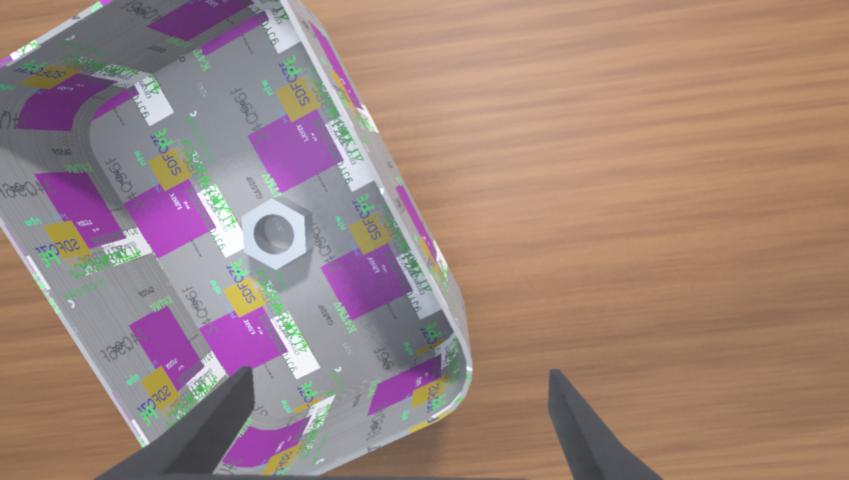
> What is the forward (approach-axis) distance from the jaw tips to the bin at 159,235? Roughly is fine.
around 15 cm
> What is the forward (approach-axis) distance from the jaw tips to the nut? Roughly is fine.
around 14 cm
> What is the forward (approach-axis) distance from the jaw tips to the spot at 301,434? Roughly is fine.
around 11 cm
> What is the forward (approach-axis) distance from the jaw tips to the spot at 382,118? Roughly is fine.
around 16 cm
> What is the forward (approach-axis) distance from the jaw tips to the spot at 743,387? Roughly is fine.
around 15 cm
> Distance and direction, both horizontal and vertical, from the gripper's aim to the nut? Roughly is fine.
8 cm left and 1 cm up
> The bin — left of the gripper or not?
yes
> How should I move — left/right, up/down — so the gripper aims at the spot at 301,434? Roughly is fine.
6 cm left and 9 cm down
